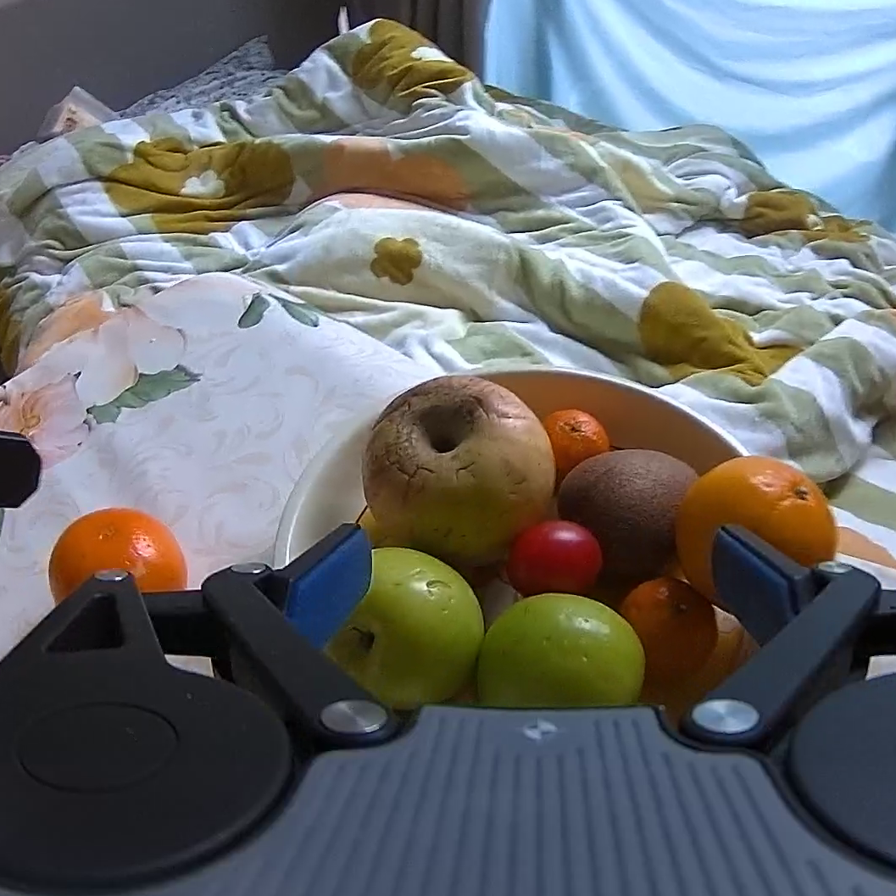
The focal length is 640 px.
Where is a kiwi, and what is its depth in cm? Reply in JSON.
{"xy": [624, 496], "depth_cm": 22.5}
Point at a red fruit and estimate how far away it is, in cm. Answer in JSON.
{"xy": [553, 557], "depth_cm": 20.2}
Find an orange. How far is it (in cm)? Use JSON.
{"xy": [130, 542], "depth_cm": 18.9}
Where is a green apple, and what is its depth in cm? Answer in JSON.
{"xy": [553, 648], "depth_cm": 16.8}
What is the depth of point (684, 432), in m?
0.277
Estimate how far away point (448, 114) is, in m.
0.885
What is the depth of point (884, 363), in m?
0.609
